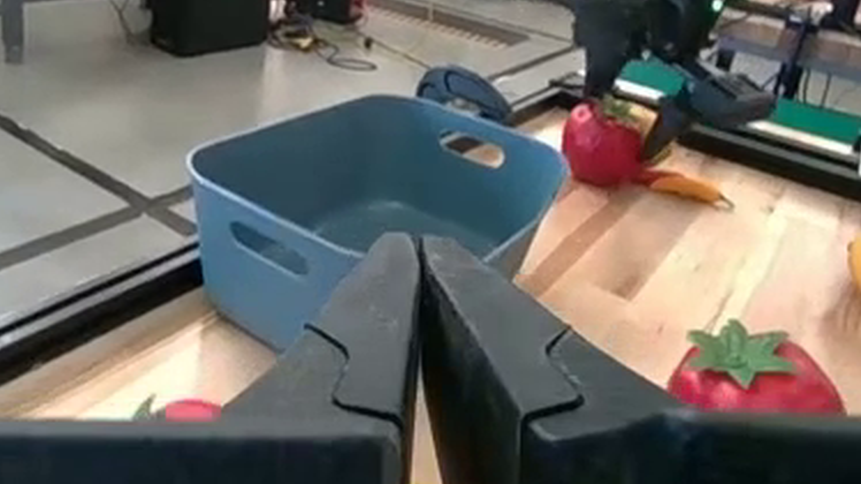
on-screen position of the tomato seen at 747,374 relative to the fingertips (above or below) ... below
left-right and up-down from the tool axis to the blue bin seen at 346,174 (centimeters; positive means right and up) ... -1.7, -13.3
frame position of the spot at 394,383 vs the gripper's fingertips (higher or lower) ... lower
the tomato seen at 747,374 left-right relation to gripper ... right
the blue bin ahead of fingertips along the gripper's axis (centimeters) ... 36.0
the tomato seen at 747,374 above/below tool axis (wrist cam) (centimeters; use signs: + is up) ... -13.4
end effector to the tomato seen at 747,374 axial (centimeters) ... 15.2
